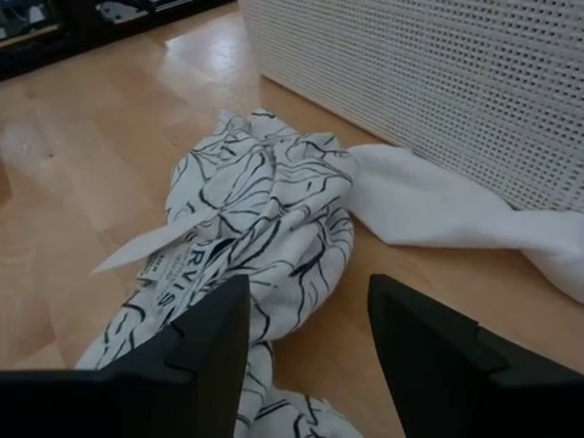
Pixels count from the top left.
depth from camera for the leaf-print garment at x=245, y=245
Report lengths in metres. Number only.
0.169

Work out how far the spot at pixel x=516, y=285 is from the camera's viewpoint. Report lengths in metres. Number only.
0.203

For the spot at pixel x=385, y=409 and the spot at pixel x=226, y=416, how much farther from the camera is the first? Report lengths in metres. Number only.
0.086

Tell me the distance from the viewpoint to the spot at pixel x=488, y=341. Report lengths in metres. Number only.
0.070

In this picture, how far from the camera is the spot at pixel x=398, y=352? Report lengths in metres. Number only.
0.087

Please report the distance between the lens and the spot at pixel x=449, y=284. Report lengths in metres. Number only.
0.207

Kindly provide the distance between the spot at pixel x=226, y=416 and the leaf-print garment at x=245, y=245. Report lengths in metres. Number only.
0.094

